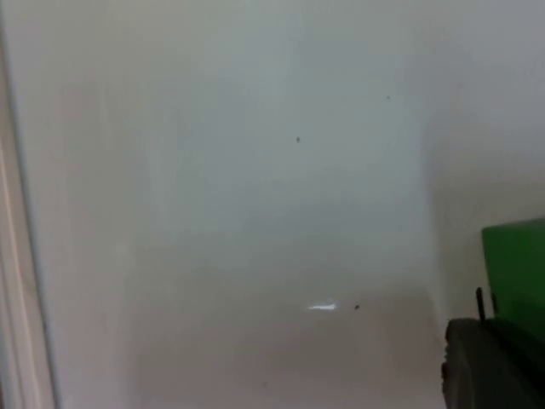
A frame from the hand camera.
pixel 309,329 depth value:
13.6 cm
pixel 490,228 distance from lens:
14.8 cm
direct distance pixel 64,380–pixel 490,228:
11.7 cm
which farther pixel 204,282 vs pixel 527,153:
Pixel 527,153
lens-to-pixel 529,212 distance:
15.5 cm
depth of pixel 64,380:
12.1 cm
